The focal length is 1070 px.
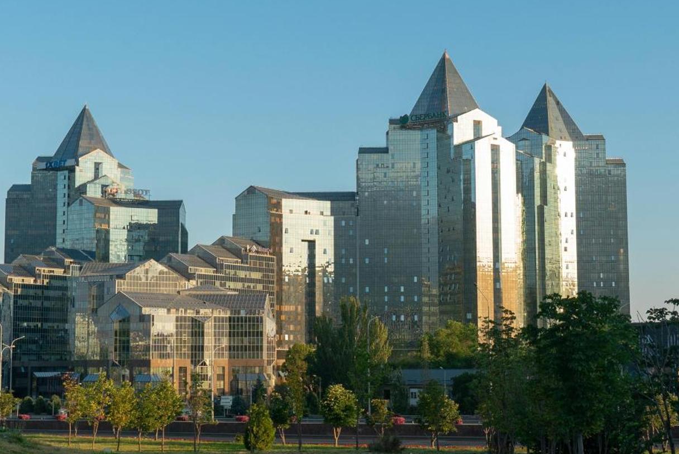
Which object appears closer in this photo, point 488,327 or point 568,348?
point 568,348

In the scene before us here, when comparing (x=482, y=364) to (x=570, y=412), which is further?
(x=482, y=364)

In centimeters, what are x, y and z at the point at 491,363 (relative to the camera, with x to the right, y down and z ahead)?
(876, 786, 6237)

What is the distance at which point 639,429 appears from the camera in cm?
6582

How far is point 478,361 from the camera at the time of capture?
64996mm

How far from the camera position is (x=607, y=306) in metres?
39.3

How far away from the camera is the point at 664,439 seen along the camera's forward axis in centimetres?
5795

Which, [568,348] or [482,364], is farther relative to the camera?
[482,364]

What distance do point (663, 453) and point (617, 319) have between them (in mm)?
38794

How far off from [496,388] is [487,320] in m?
11.3

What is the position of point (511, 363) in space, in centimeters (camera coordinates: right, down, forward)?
(920, 729, 5760)

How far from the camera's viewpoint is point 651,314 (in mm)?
47130

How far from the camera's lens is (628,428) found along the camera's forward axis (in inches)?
2523

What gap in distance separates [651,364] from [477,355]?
2141cm

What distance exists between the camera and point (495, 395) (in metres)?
58.5

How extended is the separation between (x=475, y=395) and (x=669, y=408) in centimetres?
2057

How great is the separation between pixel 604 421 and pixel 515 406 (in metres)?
9.97

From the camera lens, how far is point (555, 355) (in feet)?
130

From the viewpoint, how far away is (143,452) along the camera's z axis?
79.2 m

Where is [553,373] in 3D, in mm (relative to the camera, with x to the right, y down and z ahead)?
(7992, 5487, 40394)

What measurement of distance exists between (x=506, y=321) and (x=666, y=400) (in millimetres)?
22118
